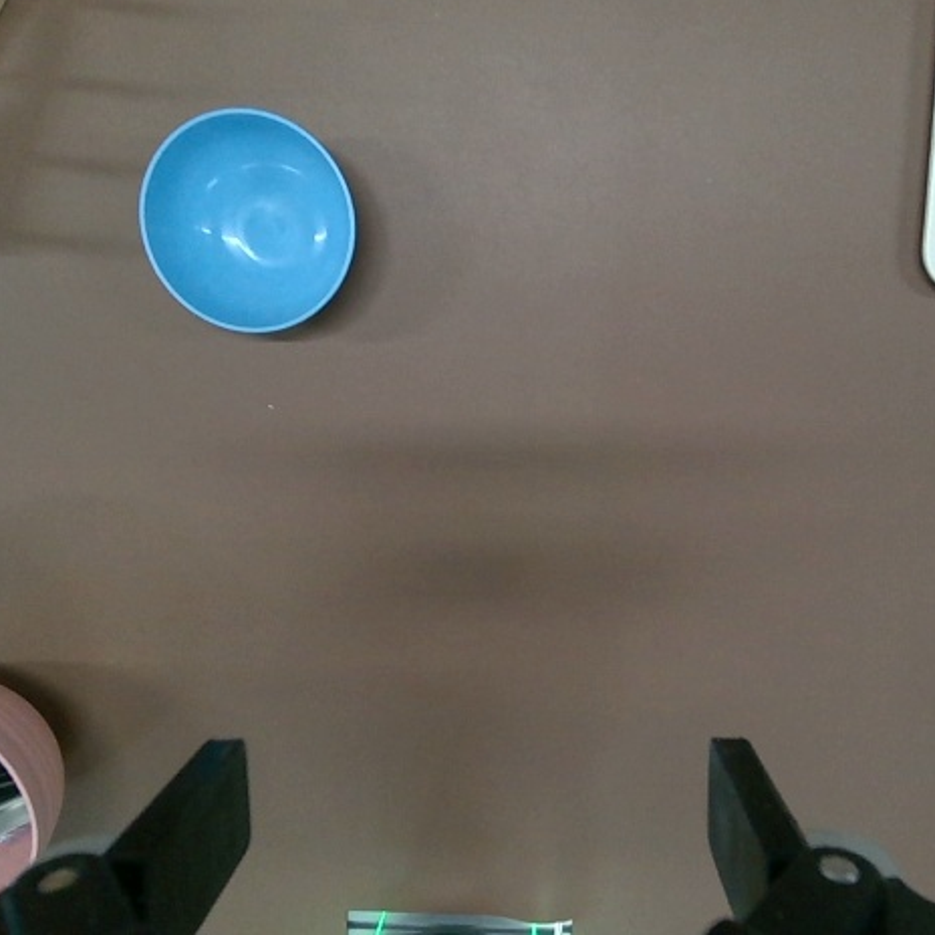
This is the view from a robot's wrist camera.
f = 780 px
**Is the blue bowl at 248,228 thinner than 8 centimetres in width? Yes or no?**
No.

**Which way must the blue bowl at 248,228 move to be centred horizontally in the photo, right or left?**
Right.

